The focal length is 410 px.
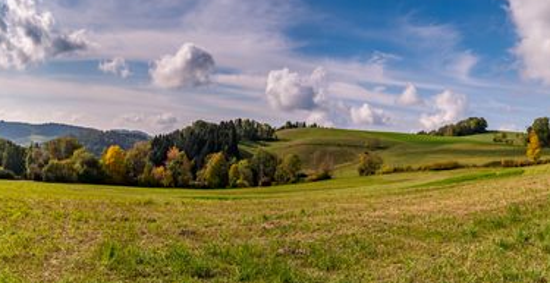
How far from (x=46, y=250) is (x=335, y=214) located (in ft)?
49.2

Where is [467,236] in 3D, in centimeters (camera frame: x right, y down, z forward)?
(655, 347, 1549)

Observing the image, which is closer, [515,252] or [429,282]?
[429,282]

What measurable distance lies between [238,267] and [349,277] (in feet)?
8.73

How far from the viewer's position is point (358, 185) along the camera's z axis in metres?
63.1

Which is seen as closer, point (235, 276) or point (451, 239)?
point (235, 276)

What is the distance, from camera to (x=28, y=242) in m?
11.1

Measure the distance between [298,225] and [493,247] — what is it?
706 cm

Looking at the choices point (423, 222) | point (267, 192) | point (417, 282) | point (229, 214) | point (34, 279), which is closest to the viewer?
point (34, 279)

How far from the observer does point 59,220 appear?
603 inches

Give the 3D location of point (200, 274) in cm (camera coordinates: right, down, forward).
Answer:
(-184, 326, 939)

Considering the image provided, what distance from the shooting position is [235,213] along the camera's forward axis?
23.8 metres

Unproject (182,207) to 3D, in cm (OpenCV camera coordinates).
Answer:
(-632, 448, 2629)

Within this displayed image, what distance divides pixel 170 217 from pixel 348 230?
8.66m

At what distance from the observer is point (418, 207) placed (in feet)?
81.8

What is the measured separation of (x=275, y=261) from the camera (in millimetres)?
10846

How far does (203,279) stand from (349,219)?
11.7m

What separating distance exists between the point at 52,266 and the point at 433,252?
35.7 ft

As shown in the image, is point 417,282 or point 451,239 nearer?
point 417,282

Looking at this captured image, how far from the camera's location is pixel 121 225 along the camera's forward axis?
15585 mm

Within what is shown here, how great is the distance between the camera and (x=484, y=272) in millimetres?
10310

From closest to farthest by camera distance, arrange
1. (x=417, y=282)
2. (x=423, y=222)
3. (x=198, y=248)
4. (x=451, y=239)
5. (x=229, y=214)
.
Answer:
1. (x=417, y=282)
2. (x=198, y=248)
3. (x=451, y=239)
4. (x=423, y=222)
5. (x=229, y=214)

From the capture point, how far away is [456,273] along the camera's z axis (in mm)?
10258
